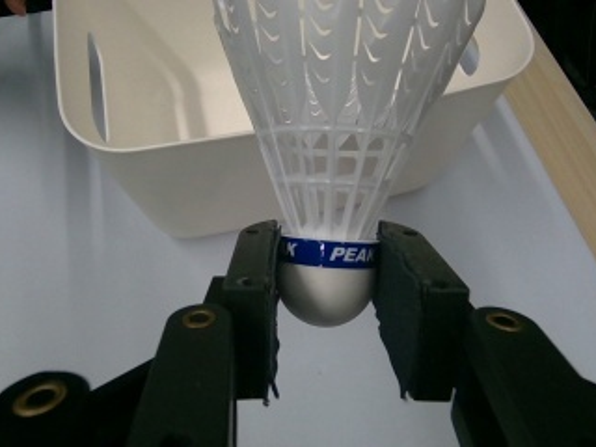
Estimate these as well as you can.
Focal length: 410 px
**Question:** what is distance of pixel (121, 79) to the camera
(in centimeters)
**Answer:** It's roughly 30 centimeters from the lens.

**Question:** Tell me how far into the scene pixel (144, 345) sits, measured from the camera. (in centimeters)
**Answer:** 30 centimeters, roughly.

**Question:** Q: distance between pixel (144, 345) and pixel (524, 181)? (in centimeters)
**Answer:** ~35 centimeters

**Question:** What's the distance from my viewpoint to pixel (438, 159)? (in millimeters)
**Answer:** 295 millimeters from the camera.

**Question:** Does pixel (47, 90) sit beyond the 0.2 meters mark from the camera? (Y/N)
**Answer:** Y

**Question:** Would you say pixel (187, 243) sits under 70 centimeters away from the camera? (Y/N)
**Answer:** Y

